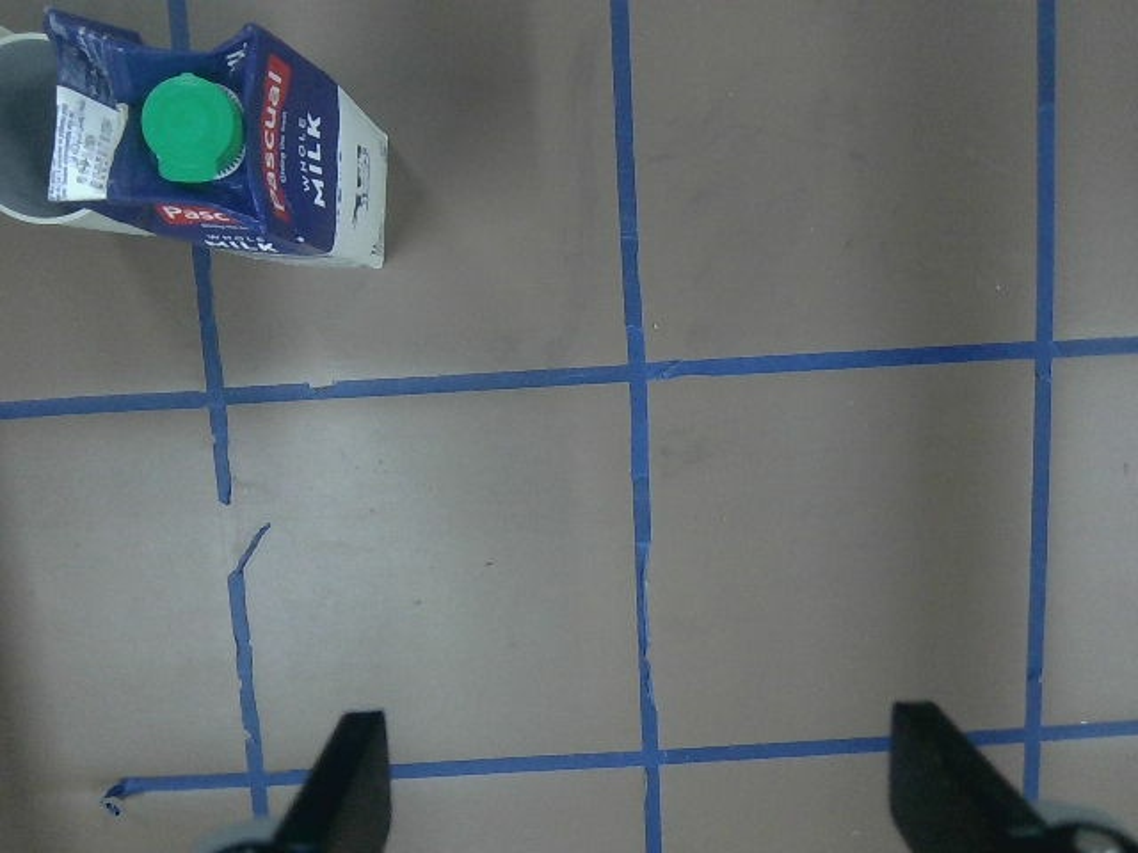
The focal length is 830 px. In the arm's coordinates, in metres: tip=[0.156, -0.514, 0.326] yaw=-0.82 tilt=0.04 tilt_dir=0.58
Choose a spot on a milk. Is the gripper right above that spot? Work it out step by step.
Milk: at (221, 160)
Going straight down, the gripper lands at: (591, 485)
Gap right in the picture ≈ -0.127 m
Gap up in the picture ≈ 0.141 m
Picture right, in the arm's axes = (cos(yaw), sin(yaw)) = (cos(-0.82), sin(-0.82)) = (0.682, -0.731)
Picture up, in the arm's axes = (-sin(yaw), cos(yaw)) = (0.731, 0.682)
Move = gap right * picture right + gap up * picture up = -0.127 * (0.682, -0.731) + 0.141 * (0.731, 0.682) = (0.016, 0.189) m
Target = tip + move = (0.156, -0.514) + (0.016, 0.189) = (0.172, -0.325) m
Length of the move = sqrt(0.016^2 + 0.189^2) = 0.190 m
Lined up (within 0.02 m)? 0.190 >= 0.02, so no
